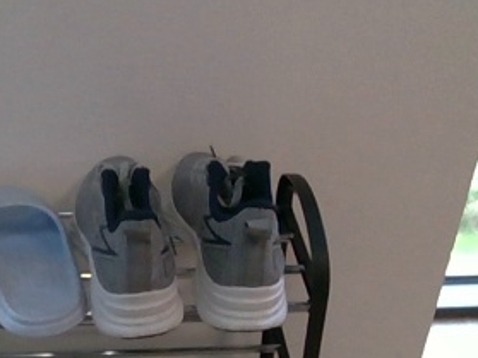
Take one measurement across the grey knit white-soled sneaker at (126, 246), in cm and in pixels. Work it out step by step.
Real size ≈ 6.6 cm
Endpoints: (88, 253), (166, 240)
Size in pixels = √((166 - 88)² + (253 - 240)²) = 79 px
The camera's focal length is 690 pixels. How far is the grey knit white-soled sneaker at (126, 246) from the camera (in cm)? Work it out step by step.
Distance from the camera = focal length · real size / size in pixels = 690 · 6.6 / 79 = 57.6 cm
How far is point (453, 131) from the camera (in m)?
0.680
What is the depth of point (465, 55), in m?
0.638
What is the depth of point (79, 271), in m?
0.617
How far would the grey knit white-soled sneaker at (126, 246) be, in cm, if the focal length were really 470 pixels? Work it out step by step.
Distance from the camera = focal length · real size / size in pixels = 470 · 6.6 / 79 = 39.3 cm
